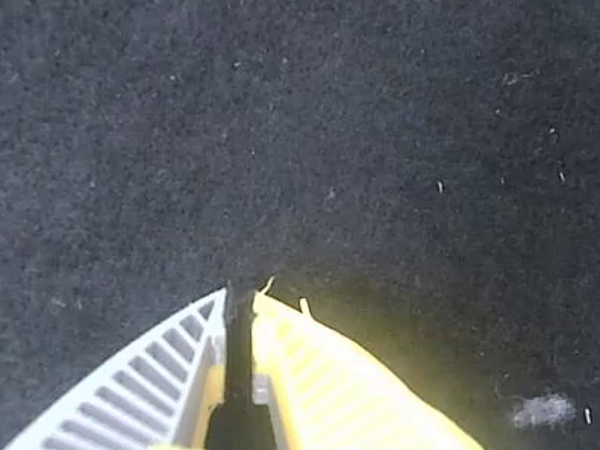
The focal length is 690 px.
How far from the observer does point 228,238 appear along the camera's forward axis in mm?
136

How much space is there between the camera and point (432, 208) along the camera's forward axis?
5.65 inches

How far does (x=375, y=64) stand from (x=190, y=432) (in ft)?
0.27

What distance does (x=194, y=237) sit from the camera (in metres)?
0.14

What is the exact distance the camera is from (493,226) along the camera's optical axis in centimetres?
14.6

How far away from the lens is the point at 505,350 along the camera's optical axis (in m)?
0.14

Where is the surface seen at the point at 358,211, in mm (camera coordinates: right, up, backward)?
(12, 3, -141)

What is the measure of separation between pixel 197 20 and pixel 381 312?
69 millimetres

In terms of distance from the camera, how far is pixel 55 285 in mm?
130

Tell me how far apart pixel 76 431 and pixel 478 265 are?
8.8 cm

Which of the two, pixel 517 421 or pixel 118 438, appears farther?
pixel 517 421

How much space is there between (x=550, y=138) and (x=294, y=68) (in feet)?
0.19

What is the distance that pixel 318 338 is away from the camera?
0.369 ft

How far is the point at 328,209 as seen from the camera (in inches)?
5.50

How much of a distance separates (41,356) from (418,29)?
0.326 feet

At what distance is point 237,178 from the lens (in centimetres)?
13.7

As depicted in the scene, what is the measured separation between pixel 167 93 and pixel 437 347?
0.07 metres

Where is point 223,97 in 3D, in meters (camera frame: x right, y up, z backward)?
(-0.015, 0.025, -0.137)

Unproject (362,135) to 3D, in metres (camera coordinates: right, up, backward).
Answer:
(0.013, 0.018, -0.141)

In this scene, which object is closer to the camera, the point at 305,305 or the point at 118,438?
the point at 118,438
